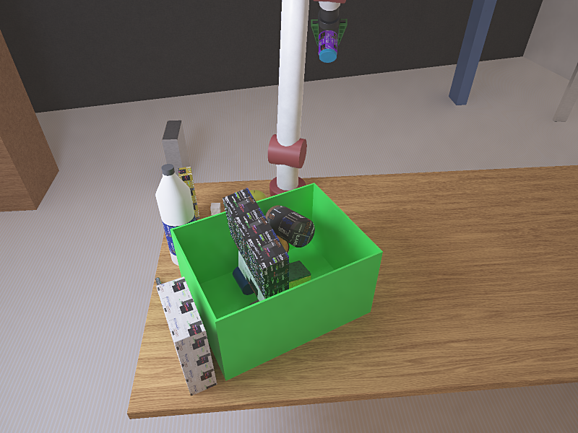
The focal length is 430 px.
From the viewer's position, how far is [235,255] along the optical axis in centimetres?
116.8

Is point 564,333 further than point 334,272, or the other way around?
point 564,333

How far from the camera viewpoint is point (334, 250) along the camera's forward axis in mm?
1163

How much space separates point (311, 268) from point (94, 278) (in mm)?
1315

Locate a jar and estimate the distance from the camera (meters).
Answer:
[290, 226], 1.013 meters

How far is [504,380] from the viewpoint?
95.6 cm

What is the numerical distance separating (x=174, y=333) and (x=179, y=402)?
8.27 inches

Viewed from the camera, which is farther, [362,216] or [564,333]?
[362,216]

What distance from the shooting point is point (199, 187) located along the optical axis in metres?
1.51

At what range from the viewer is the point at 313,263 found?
1.23 metres

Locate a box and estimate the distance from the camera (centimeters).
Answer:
(257, 243), 86.2 centimeters

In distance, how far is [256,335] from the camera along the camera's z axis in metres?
0.91

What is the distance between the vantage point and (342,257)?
1.14 m

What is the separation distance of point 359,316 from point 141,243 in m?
1.50

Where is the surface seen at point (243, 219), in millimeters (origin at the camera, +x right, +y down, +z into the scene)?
(-95, 5, 895)

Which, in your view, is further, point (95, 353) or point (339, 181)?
point (95, 353)

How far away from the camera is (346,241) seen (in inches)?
42.82

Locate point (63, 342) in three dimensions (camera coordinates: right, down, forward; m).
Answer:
(-0.946, 0.528, 1.782)

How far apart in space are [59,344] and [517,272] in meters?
1.74
